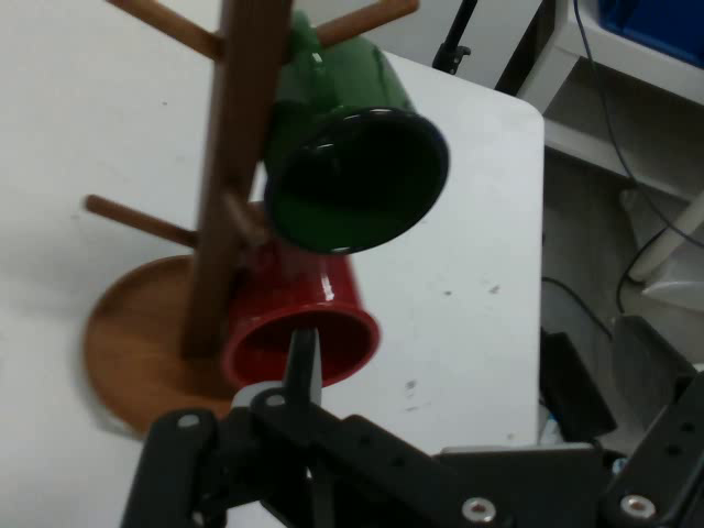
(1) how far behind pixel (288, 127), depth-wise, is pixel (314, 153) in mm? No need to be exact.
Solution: 84 mm.
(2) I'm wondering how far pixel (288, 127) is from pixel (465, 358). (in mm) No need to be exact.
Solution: 312 mm.
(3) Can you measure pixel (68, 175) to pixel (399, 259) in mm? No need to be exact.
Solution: 284 mm.
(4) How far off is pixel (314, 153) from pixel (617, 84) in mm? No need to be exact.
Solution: 1239 mm.
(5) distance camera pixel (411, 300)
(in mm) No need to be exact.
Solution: 565 mm.
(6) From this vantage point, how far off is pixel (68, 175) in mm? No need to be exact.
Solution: 544 mm.
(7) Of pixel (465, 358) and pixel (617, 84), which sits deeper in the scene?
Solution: Pixel (617, 84).
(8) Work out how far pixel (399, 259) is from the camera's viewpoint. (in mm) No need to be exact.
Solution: 589 mm.
